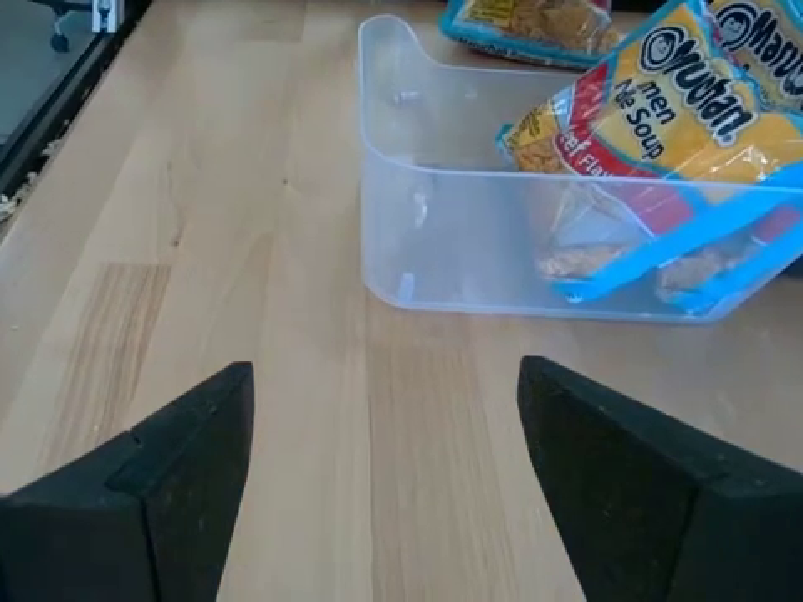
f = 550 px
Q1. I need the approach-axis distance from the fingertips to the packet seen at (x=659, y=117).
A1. about 13.7 cm

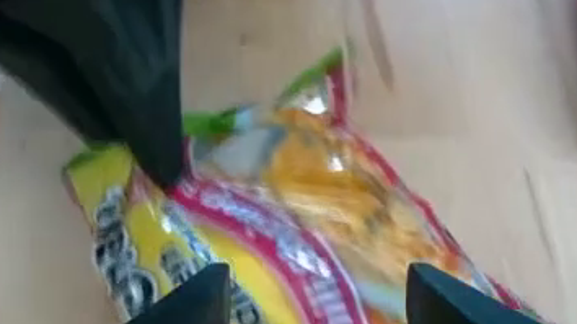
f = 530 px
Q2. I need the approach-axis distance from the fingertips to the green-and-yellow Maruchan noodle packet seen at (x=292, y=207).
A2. about 5.7 cm

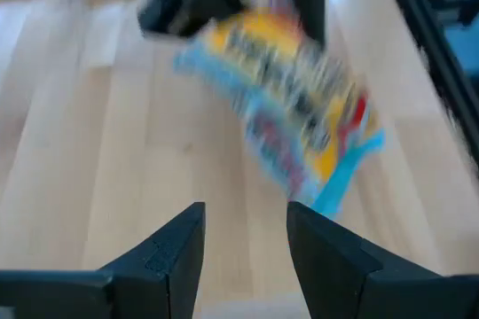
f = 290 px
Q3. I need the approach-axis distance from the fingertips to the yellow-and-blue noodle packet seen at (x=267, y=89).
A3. about 5.1 cm

